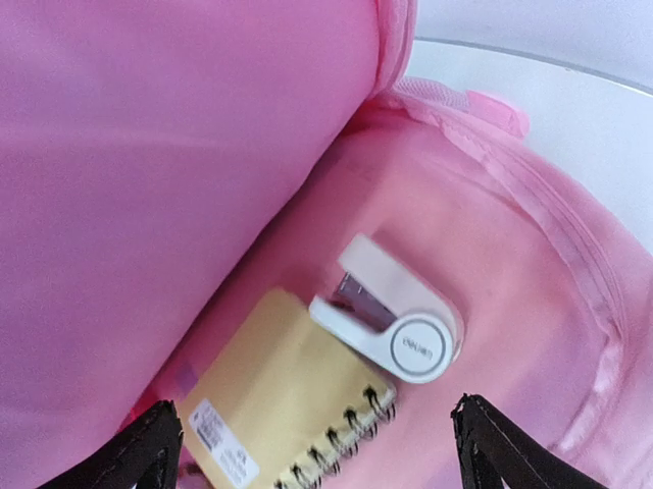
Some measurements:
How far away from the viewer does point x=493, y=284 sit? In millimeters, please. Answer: 143 millimeters
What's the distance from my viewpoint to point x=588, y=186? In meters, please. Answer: 0.225 meters
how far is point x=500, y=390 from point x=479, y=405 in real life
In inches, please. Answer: 2.3 inches
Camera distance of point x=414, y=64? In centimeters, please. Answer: 36.1 centimeters
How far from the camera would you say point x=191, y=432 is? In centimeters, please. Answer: 16.5 centimeters
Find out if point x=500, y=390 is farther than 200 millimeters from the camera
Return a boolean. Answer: False
